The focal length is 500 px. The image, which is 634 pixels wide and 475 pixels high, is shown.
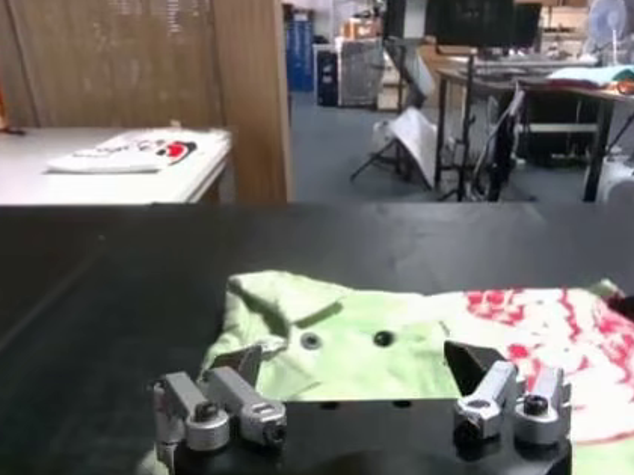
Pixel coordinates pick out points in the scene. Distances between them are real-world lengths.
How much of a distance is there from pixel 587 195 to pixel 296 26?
237.89 inches

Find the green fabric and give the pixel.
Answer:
(423, 358)

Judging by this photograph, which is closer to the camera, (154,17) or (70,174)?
(70,174)

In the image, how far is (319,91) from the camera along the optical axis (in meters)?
6.849

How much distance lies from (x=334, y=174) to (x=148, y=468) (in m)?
3.489

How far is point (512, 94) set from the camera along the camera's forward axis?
85.55 inches

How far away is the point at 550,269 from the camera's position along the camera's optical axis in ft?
1.593

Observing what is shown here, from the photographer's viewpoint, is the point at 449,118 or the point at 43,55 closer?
the point at 43,55

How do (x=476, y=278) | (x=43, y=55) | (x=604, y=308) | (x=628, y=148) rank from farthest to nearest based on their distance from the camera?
(x=628, y=148)
(x=43, y=55)
(x=476, y=278)
(x=604, y=308)

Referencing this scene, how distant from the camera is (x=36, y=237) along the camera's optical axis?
585 mm

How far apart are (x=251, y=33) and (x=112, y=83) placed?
0.489m

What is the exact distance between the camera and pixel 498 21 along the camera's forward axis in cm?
205.7

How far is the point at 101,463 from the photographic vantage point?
0.282m

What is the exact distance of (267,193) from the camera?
1185 mm

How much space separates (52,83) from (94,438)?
1.304 metres

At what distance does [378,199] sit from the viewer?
10.268 feet

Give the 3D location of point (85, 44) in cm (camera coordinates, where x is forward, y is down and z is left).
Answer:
(132.3, -50.9, 61.0)

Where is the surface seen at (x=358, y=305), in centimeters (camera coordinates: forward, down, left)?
(36.5, 5.0, -3.1)
